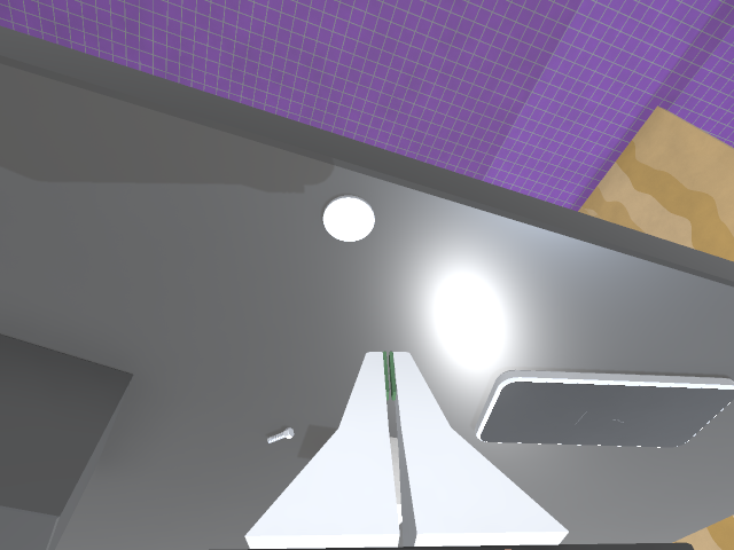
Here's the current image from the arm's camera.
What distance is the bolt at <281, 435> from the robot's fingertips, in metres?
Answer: Approximately 0.185 m
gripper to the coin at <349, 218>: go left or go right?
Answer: Left
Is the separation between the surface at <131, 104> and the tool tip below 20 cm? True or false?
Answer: True
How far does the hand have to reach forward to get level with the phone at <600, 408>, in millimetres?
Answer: Approximately 60 mm
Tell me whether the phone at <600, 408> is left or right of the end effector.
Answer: Right
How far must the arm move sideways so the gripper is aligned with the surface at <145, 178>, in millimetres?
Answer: Left: 95 mm
